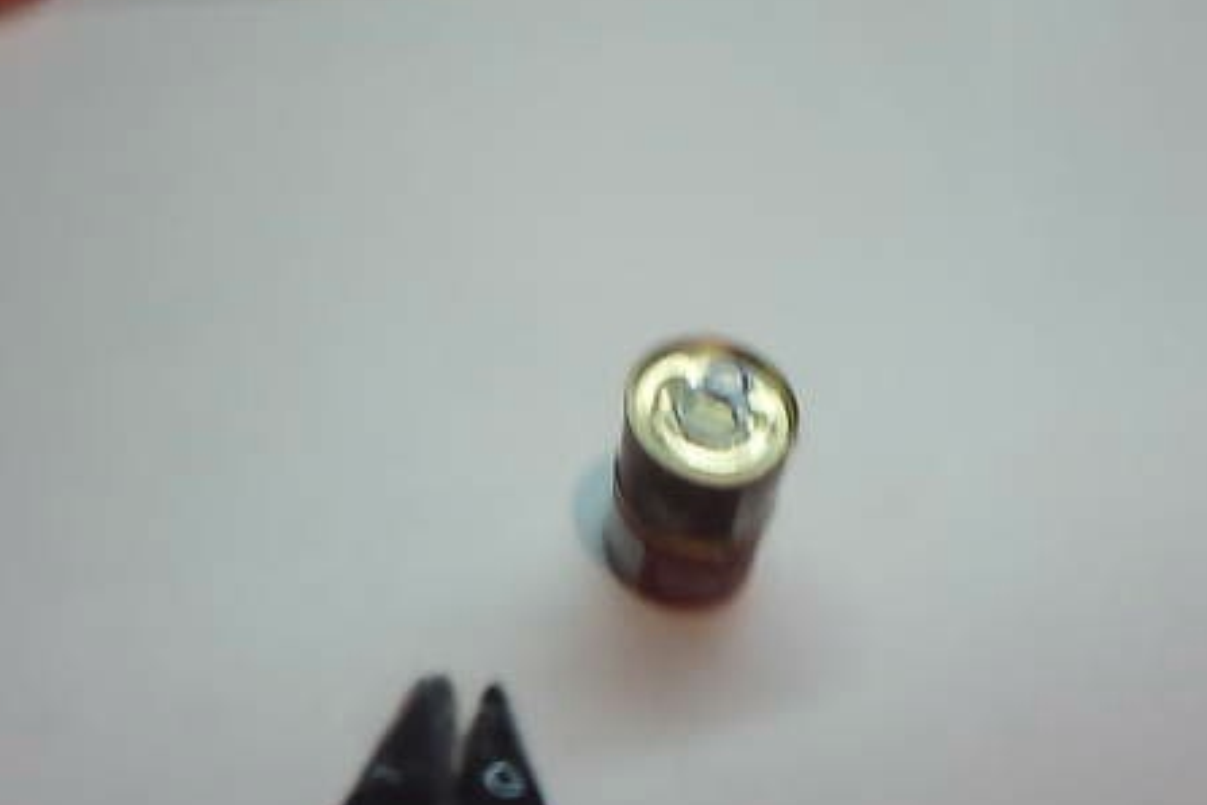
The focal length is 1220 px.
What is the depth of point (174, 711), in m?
0.36
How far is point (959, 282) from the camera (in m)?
0.53
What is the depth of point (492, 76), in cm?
60.0
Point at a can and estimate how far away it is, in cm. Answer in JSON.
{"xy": [711, 411], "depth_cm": 37.4}
